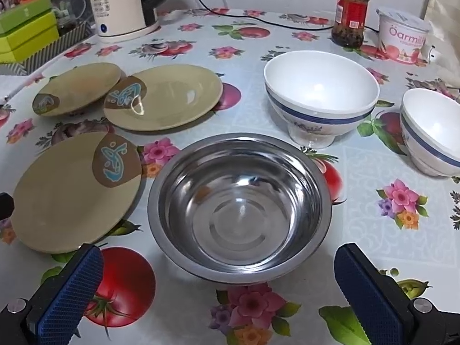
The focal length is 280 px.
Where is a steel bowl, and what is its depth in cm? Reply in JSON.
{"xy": [238, 208], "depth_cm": 22.7}
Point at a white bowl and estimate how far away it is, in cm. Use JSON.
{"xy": [324, 94], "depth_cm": 27.7}
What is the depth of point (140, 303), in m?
0.178
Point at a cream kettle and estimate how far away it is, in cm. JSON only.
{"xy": [123, 0], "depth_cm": 47.1}
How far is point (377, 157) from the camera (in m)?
0.258
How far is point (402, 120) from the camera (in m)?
0.223
